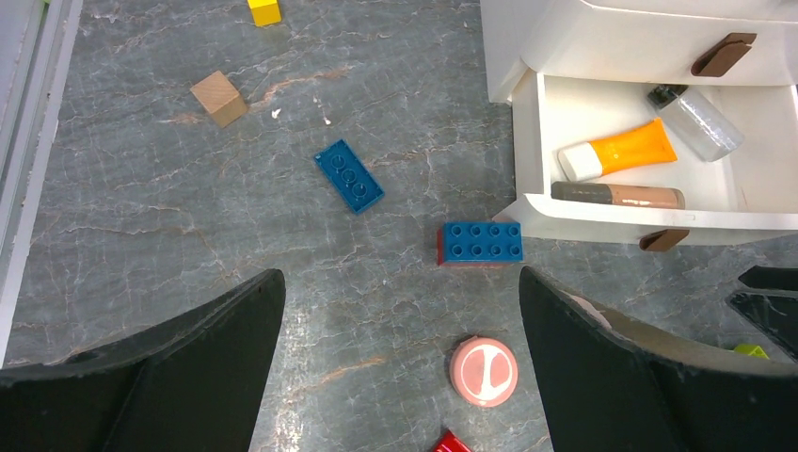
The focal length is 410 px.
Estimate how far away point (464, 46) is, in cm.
41.2
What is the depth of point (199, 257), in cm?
33.9
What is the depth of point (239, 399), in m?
0.107
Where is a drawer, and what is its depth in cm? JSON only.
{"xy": [738, 188], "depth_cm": 39.8}
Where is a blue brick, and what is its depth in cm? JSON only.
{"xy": [361, 192], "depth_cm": 36.1}
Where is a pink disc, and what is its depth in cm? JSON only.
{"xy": [483, 367], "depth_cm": 33.1}
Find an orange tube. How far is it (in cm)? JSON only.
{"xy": [638, 148], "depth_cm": 38.0}
